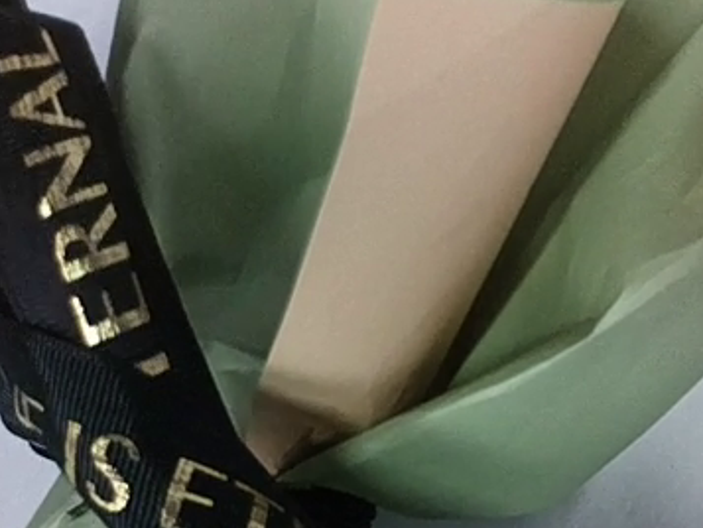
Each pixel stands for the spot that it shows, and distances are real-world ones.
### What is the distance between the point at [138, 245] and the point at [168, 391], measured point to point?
2.0 cm.

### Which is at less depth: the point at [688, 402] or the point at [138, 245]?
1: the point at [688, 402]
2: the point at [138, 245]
2

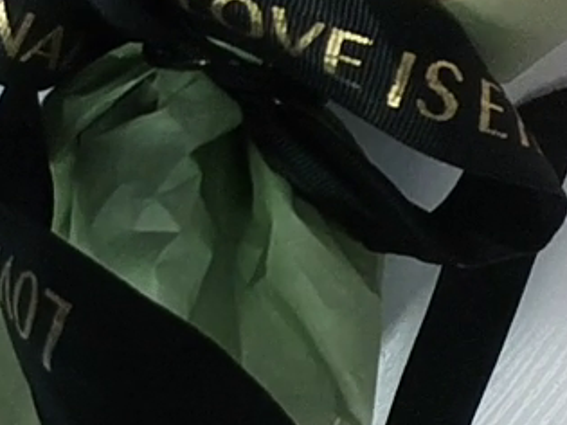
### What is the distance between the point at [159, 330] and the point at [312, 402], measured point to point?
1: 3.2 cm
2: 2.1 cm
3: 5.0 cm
3

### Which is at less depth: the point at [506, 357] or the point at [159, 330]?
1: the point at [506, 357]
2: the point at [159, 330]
2

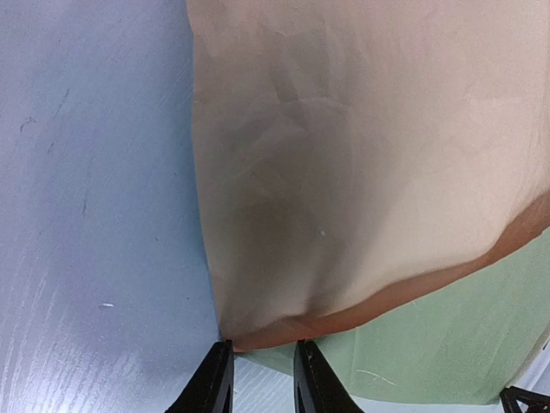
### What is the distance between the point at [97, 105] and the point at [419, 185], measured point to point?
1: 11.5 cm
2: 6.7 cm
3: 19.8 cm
1

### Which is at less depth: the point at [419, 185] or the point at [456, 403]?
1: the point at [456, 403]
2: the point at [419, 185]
2

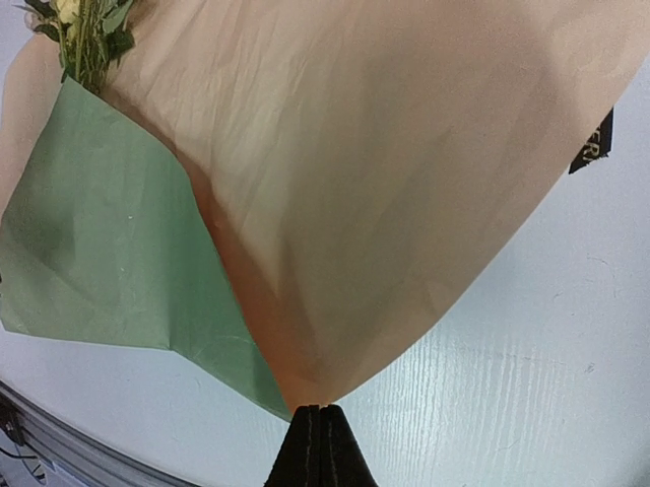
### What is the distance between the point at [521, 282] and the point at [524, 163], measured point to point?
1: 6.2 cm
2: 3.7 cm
1

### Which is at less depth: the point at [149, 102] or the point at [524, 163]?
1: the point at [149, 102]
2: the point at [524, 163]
2

